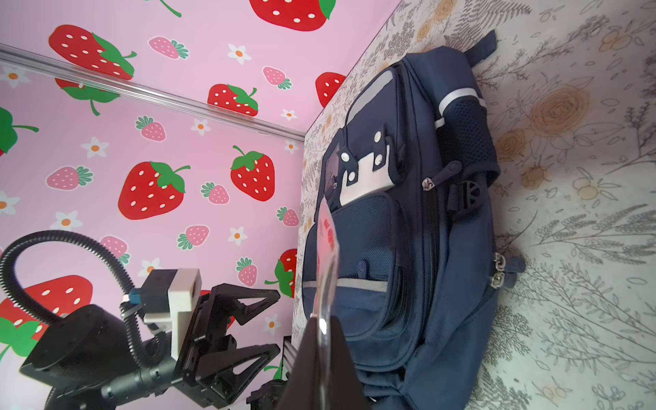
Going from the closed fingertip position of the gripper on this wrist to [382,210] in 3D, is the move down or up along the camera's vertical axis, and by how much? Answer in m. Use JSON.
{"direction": "up", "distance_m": 0.039}

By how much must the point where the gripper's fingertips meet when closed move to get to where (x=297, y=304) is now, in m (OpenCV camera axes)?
(-0.086, 0.266, 0.644)

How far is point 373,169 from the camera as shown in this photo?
0.310 metres

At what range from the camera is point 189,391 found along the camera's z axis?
230 millimetres

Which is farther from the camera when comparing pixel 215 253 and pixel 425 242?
pixel 215 253

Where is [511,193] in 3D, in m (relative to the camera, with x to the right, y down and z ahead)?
(0.184, -0.005, 0.225)

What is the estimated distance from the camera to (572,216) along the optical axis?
18.4 cm

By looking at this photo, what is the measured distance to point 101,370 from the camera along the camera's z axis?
22.9 cm

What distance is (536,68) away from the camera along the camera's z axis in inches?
8.65

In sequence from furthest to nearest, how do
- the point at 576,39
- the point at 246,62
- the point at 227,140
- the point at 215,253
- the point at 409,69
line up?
1. the point at 227,140
2. the point at 215,253
3. the point at 246,62
4. the point at 409,69
5. the point at 576,39

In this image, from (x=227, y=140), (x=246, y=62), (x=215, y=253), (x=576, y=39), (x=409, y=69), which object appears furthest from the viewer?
(x=227, y=140)

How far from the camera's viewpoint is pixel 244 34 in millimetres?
574

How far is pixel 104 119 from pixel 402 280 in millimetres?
960

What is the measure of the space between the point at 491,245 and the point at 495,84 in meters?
0.173

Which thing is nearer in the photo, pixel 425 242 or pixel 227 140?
pixel 425 242

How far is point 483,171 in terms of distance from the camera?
20.9cm

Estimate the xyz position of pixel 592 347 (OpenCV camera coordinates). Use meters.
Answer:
(0.193, 0.100, 0.165)

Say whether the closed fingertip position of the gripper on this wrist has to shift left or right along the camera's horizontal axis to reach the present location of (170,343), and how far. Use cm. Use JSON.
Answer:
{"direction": "left", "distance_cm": 17.4}

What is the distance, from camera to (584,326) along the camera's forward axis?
0.170 meters

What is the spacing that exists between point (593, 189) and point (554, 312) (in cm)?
9.5

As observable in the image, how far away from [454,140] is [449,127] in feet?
0.054

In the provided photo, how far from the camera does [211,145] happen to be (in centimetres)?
83.4

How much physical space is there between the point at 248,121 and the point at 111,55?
0.404 meters

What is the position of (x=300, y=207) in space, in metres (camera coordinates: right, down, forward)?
(-0.096, 0.031, 0.930)

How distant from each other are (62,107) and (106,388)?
82.9 cm

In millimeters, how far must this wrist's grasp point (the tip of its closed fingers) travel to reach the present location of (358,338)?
165

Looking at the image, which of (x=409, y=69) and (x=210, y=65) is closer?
(x=409, y=69)
